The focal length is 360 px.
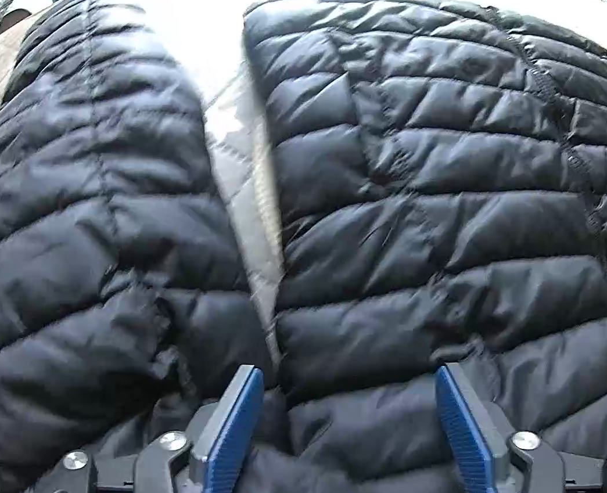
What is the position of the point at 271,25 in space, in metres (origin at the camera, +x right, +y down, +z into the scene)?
(-0.027, -0.154, 0.215)

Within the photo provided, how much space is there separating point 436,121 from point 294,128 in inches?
3.26

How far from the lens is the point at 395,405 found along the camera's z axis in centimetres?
13.3

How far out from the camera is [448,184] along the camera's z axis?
173 millimetres

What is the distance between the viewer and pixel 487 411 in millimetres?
78

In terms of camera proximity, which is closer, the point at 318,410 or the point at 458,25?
the point at 318,410

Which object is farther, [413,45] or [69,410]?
[413,45]

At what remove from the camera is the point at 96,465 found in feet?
0.210

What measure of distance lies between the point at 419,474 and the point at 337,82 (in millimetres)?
207

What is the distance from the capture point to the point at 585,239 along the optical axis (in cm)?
17.1

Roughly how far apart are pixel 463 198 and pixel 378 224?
0.166 ft

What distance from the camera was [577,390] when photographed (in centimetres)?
13.0

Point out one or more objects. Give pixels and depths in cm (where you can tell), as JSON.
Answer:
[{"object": "pale quilted bed", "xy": [244, 117]}, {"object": "black quilted puffer jacket", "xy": [463, 199], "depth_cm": 17.0}]

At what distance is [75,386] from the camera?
10.5cm

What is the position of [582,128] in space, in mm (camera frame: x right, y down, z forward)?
(208, -97, 202)

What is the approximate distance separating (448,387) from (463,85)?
0.199 metres

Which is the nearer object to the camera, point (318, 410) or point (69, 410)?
point (69, 410)

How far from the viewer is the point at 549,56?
226mm
